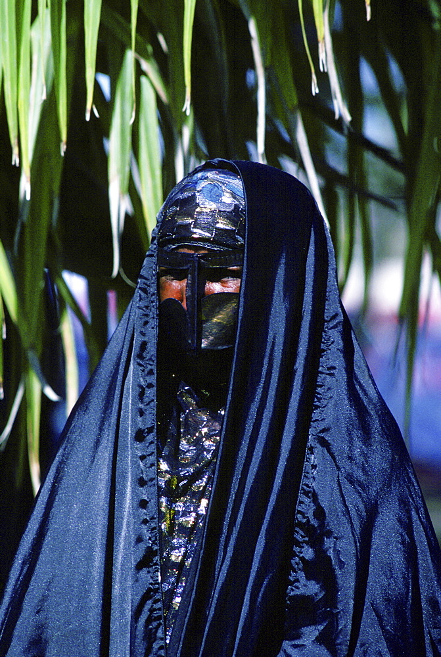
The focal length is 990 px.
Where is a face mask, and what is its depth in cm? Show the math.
Location: (201, 308)
Endpoints: (197, 353), (200, 253)
Apparent span = √((200 − 197)² + (353 − 253)²) = 100 px
Actual span ≈ 11.5 cm
Depth = focal length × actual span ÷ apparent span = 990 × 11.5 ÷ 100 = 113.8 cm
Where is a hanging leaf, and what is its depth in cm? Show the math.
Location: (120, 154)
Endpoints: (112, 276), (126, 50)
Apparent span = √((126 − 112)² + (276 − 50)²) = 226 px
Actual span ≈ 33.0 cm
Depth = focal length × actual span ÷ apparent span = 990 × 33.0 ÷ 226 = 144.6 cm
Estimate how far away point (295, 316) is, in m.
1.124
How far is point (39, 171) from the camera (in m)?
1.488
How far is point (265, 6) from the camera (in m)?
1.414
